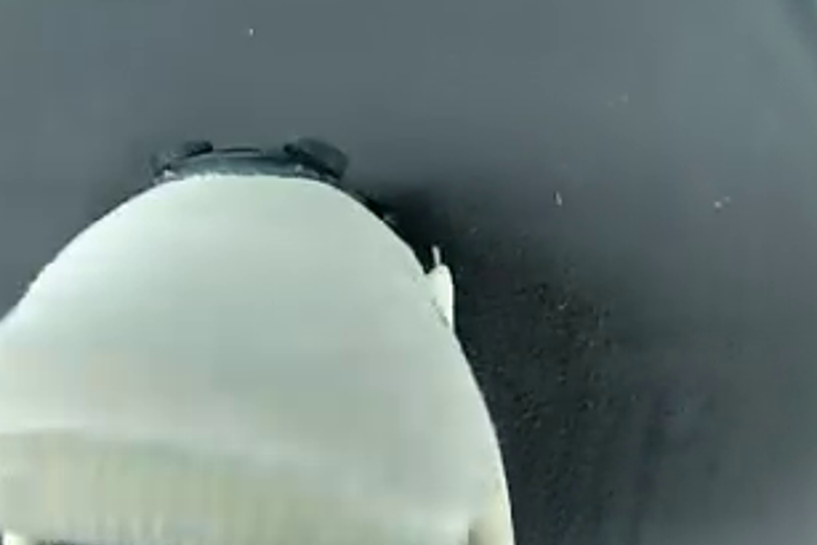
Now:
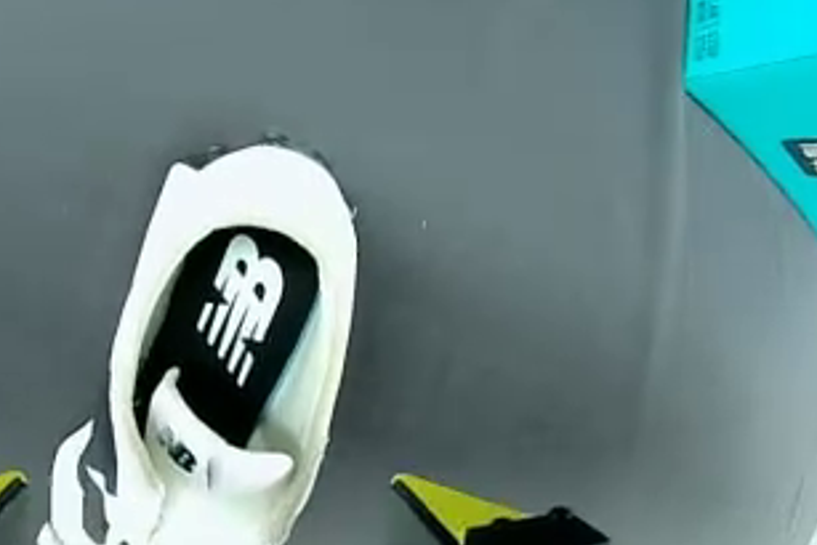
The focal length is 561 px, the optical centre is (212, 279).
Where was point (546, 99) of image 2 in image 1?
out of view
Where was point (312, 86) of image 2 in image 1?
[278, 37]
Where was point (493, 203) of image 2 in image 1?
[642, 106]
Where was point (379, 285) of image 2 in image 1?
[528, 324]
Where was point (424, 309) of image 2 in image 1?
[610, 329]
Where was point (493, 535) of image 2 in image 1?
on the gripper
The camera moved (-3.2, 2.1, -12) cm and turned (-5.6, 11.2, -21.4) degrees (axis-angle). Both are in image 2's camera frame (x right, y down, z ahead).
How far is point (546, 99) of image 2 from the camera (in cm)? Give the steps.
Match in image 1: out of view, so can't triangulate
Depth ≈ 25.9 cm
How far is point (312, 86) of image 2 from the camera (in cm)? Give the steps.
Match in image 1: (278, 37)
Lens distortion: too large to triangulate
Depth ≈ 25.7 cm
